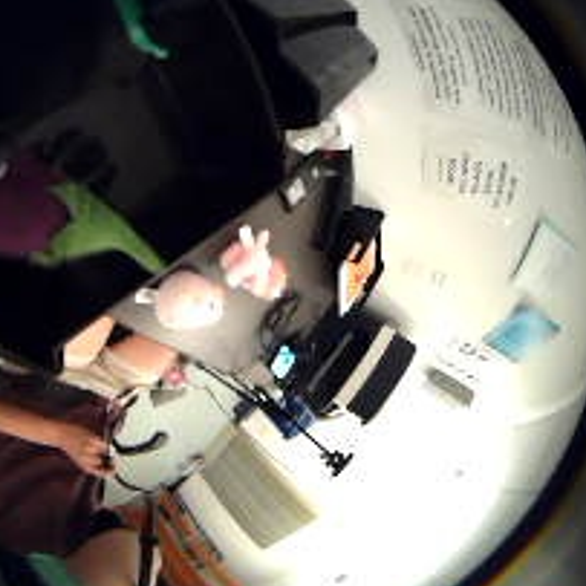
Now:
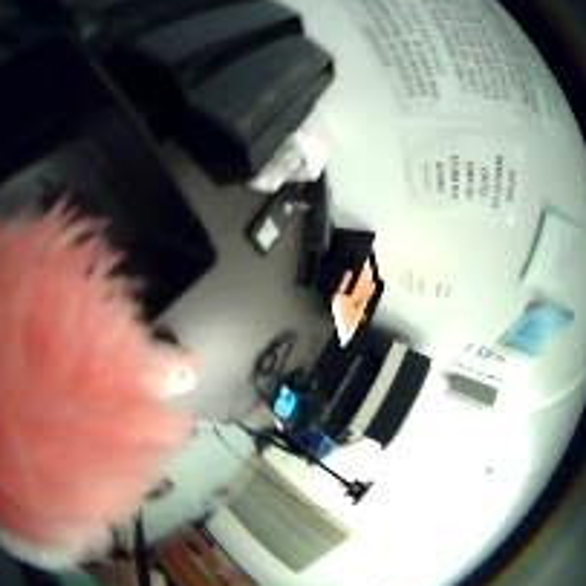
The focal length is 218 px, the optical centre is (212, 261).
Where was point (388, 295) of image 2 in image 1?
[386, 276]
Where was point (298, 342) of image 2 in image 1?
[303, 303]
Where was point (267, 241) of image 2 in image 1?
[294, 197]
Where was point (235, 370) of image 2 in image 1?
[246, 319]
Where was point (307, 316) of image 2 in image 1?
[314, 280]
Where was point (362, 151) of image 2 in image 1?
[387, 134]
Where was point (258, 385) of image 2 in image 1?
[262, 339]
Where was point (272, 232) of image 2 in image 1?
[299, 190]
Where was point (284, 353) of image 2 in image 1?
[290, 311]
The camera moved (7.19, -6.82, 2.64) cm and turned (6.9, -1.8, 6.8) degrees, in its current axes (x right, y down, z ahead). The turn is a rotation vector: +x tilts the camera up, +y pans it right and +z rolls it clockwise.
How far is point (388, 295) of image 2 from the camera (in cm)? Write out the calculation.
Match in image 1: (386, 276)
Lens distortion: too large to triangulate
Depth ≈ 72.1 cm
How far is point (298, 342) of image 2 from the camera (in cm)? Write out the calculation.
Match in image 1: (303, 303)
Lens distortion: too large to triangulate
Depth ≈ 63.7 cm
